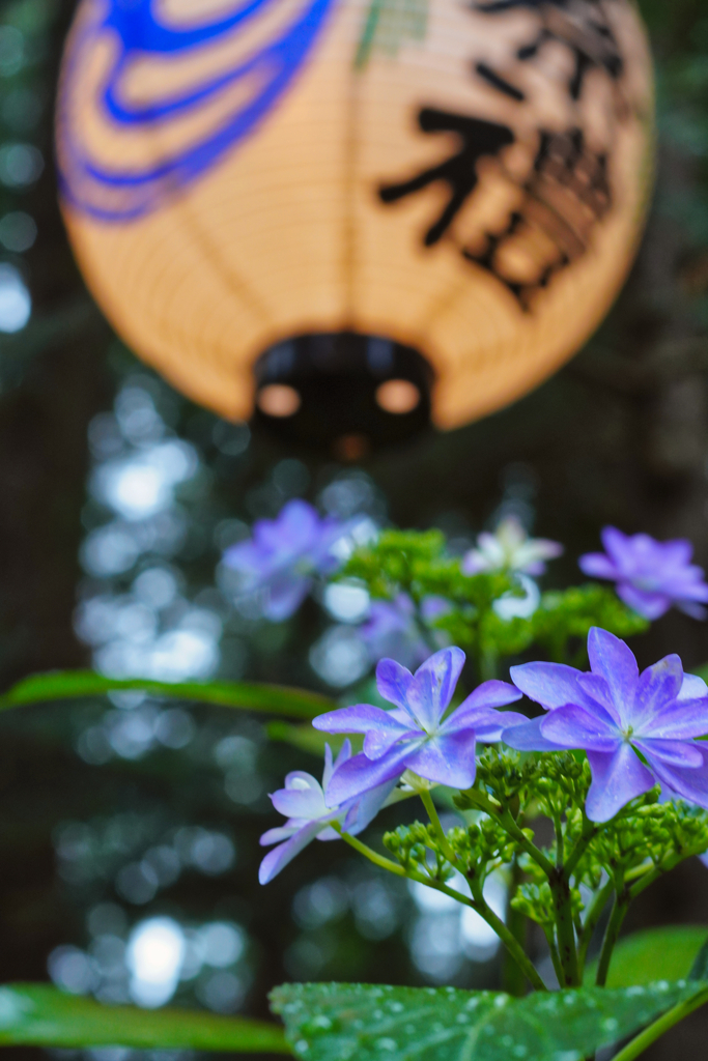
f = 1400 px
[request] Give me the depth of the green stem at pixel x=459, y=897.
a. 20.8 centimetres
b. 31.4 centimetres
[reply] b
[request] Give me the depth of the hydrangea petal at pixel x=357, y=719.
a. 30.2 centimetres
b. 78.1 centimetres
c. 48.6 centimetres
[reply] a
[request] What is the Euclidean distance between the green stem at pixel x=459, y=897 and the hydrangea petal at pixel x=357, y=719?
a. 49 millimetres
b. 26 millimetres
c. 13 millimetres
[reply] a
